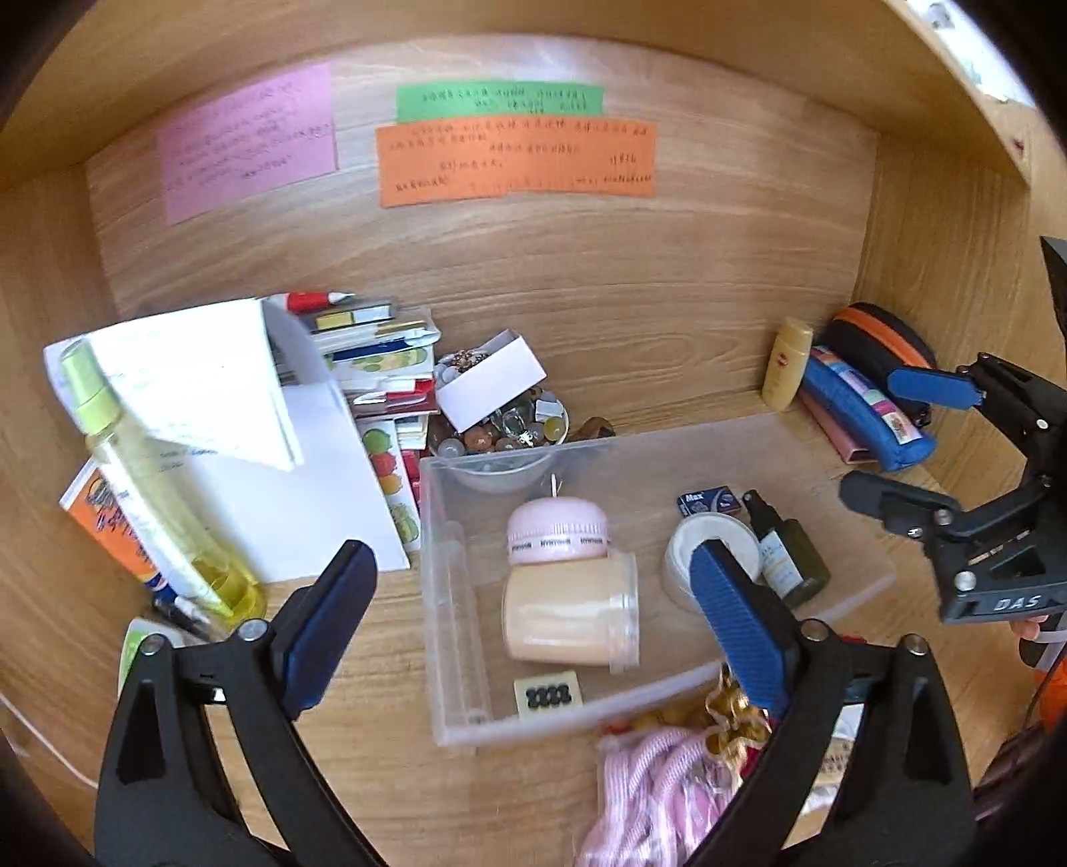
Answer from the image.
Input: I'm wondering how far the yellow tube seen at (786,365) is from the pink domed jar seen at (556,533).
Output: Roughly 322 millimeters.
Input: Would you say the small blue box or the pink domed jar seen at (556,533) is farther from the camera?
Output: The small blue box is the farther one.
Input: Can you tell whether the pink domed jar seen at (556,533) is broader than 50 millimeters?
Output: no
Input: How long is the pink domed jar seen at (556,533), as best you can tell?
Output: I'd guess 57 millimeters.
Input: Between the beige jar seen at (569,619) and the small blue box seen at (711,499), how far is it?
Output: Straight line: 175 millimeters.
